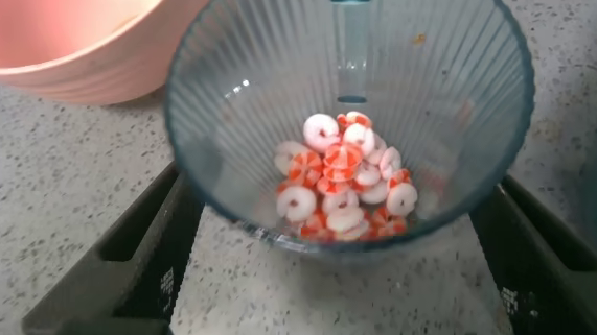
- In three-dimensional space, how far apart are pixel (18, 50) and pixel (30, 263)?
- Close to 12.4 centimetres.
- Can you tell how far pixel (30, 263) is from the camera?
- About 19.1 centimetres from the camera.
- In this picture, how far from the camera is pixel (230, 248)?
- Close to 17.7 centimetres.
- i need the depth for pixel (18, 50)
- About 20.3 centimetres.
- How far from pixel (206, 118) is pixel (559, 175)?
- 17.1 centimetres or so.
